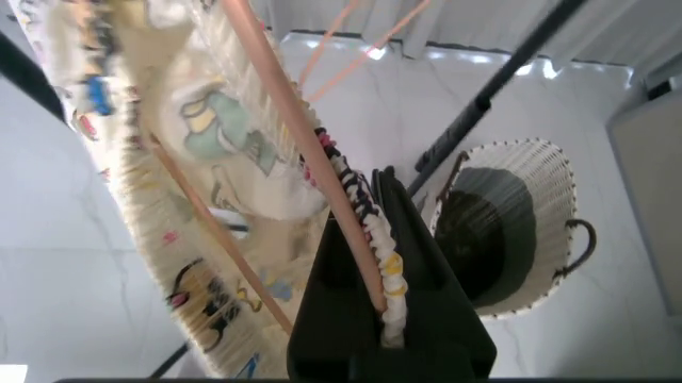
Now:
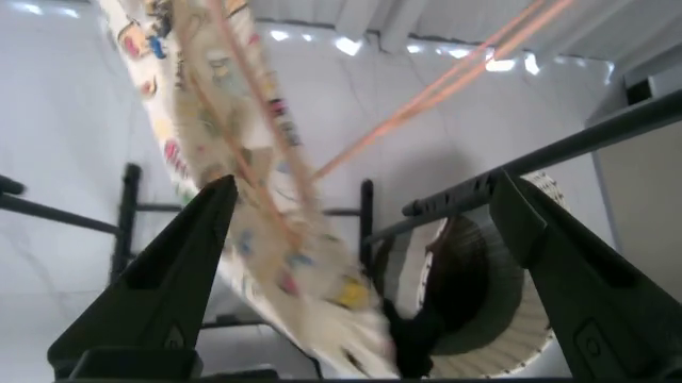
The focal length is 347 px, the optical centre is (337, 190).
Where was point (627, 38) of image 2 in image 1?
[642, 43]
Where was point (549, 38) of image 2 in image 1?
[562, 43]
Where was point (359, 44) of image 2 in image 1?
[383, 51]
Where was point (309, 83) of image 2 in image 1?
[338, 84]
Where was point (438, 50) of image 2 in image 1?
[457, 56]
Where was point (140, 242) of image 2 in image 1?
hidden
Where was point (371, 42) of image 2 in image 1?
[394, 49]
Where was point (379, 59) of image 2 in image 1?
[403, 63]
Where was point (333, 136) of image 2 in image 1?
[358, 129]
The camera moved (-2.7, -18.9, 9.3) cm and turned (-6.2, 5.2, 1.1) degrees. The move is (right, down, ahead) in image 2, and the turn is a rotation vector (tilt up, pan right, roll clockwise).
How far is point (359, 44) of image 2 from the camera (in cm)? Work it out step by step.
Same point in image 1: (383, 51)
Lens distortion: small
Corrected for the turn = (383, 51) rotated by (6.2, -5.2, -1.1) degrees = (350, 6)
Parallax in y = 6 - 44 = -38 px
Pixels from centre = 6 - 190 = -184 px
Depth = (focal length * move down - pixels from centre * move ahead) / parallax = (347 * (-18.9) - (-184) * 9.3) / (-38) = (-6558.3 - (-1711.2)) / (-38) = -4847.1 / (-38) = 127.6 cm
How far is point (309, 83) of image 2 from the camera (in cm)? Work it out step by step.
Same point in image 1: (338, 84)
Lens distortion: small
Corrected for the turn = (338, 84) rotated by (6.2, -5.2, -1.1) degrees = (303, 41)
Parallax in y = 41 - 83 = -42 px
Pixels from centre = 41 - 190 = -149 px
Depth = (focal length * move down - pixels from centre * move ahead) / parallax = (347 * (-18.9) - (-149) * 9.3) / (-42) = (-6558.3 - (-1385.7)) / (-42) = -5172.6 / (-42) = 123.2 cm
